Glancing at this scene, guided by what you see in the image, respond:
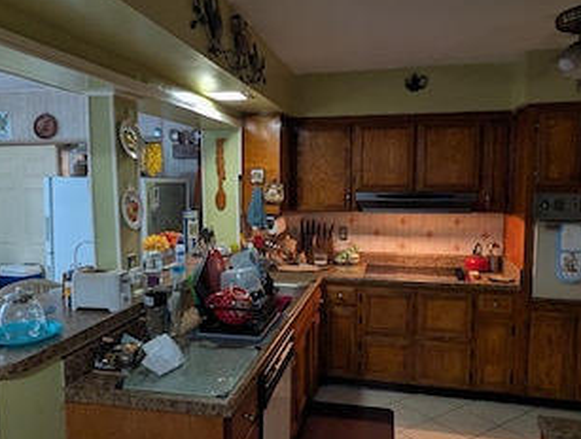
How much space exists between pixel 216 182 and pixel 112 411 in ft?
9.20

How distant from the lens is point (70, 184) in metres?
4.65

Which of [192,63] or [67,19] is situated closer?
[67,19]

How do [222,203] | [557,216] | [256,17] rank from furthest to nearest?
[222,203] → [557,216] → [256,17]

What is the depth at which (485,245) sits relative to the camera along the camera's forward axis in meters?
4.43

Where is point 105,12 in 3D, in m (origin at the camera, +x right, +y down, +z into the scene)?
(-0.63, -0.69, 1.73)

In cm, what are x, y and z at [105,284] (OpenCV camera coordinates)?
(-78, 27, 212)

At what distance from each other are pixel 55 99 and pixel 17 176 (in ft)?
3.26

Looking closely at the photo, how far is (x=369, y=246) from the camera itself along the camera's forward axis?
4.62 m

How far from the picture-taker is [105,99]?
8.35ft

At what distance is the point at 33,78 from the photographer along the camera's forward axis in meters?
2.14

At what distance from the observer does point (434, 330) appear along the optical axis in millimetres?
3944

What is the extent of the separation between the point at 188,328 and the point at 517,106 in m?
2.95

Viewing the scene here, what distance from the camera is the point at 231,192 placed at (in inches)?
169

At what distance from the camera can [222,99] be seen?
139 inches

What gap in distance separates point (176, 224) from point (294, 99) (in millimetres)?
1602

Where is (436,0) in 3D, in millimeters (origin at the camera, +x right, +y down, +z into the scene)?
(710, -1086, 2715)

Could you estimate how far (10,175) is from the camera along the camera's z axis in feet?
18.3

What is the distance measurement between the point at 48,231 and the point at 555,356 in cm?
433

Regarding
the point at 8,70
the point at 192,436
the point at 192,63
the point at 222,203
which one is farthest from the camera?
the point at 222,203

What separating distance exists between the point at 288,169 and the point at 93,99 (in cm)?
206

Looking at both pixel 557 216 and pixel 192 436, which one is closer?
pixel 192 436
